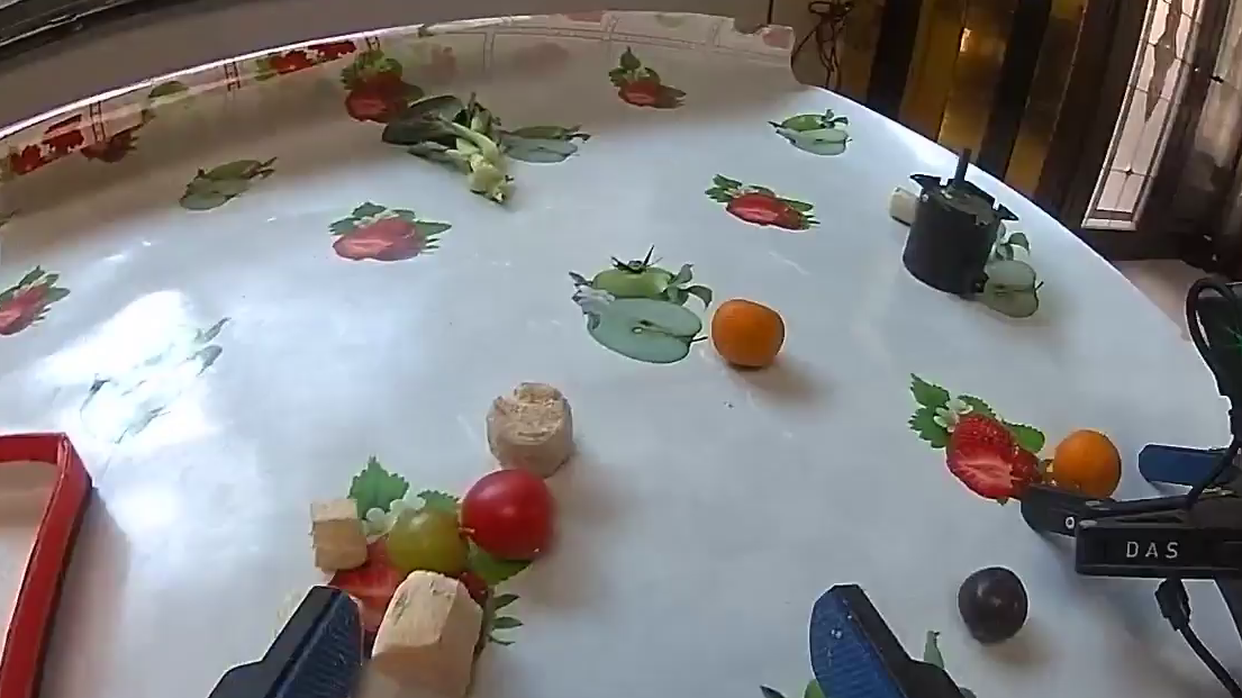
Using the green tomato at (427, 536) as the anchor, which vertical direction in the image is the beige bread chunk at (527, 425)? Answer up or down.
up

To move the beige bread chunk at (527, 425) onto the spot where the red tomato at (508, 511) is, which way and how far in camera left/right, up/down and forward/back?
0.4 cm left / 2.9 cm down / 3.4 cm back

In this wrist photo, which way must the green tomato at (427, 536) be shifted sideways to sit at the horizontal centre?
right

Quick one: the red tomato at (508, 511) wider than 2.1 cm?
yes

